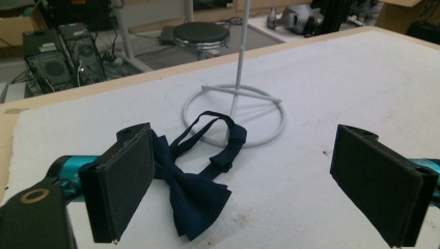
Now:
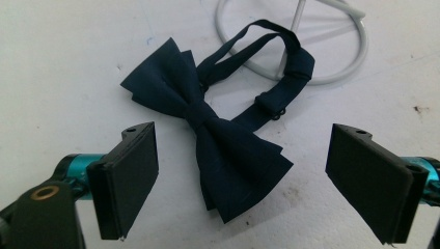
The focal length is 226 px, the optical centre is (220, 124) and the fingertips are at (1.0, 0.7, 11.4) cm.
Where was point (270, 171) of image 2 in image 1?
[218, 200]
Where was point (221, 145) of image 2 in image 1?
[185, 189]
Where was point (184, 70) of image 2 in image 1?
[160, 147]
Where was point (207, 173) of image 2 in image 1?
[177, 209]
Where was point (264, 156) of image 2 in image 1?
[214, 191]
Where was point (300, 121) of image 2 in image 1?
[244, 171]
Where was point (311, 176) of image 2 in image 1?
[254, 206]
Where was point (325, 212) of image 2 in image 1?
[265, 228]
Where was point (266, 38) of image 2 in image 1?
[212, 121]
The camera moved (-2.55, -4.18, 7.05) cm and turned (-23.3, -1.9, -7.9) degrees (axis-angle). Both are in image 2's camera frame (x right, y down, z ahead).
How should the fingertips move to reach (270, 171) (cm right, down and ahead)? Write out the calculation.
Match in image 1: (218, 200)
Lens distortion: small
Without the rotation = (218, 200) rotated by (23.3, 1.9, 7.9) degrees = (222, 105)
Shift in y = 105 - 171 = -66 px
Pixels from centre = 105 - 124 = -19 px
Depth = (focal length * move down - pixels from centre * move ahead) / shift = (226 * (-4.18) - (-19) * 7.05) / (-66) = (-944.68 - (-133.95)) / (-66) = -810.73 / (-66) = 12.3 cm
Right of the camera = (x - centre x) * depth / focal length = (270 - 220) * 12.3 / 226 = 2.7 cm
Down from the camera = (y - centre y) * depth / focal length = (171 - 124) * 12.3 / 226 = 2.6 cm
From the fingertips = (right, down, depth) - fingertips = (2.7, 2.6, 12.3) - (1.0, 0.7, 11.4) = (1.7, 1.9, 0.9) cm
Would the fingertips close on that exact spot? no
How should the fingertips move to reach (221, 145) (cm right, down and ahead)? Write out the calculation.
Match in image 1: (185, 189)
Lens distortion: small
Without the rotation = (185, 189) rotated by (23.3, 1.9, 7.9) degrees = (192, 91)
Shift in y = 91 - 145 = -54 px
Pixels from centre = 91 - 124 = -33 px
Depth = (focal length * move down - pixels from centre * move ahead) / shift = (226 * (-4.18) - (-33) * 7.05) / (-54) = (-944.68 - (-232.65)) / (-54) = -712.03 / (-54) = 13.2 cm
Right of the camera = (x - centre x) * depth / focal length = (221 - 220) * 13.2 / 226 = 0.1 cm
Down from the camera = (y - centre y) * depth / focal length = (145 - 124) * 13.2 / 226 = 1.2 cm
From the fingertips = (right, down, depth) - fingertips = (0.1, 1.2, 13.2) - (1.0, 0.7, 11.4) = (-0.9, 0.5, 1.8) cm
Would the fingertips close on that exact spot? no
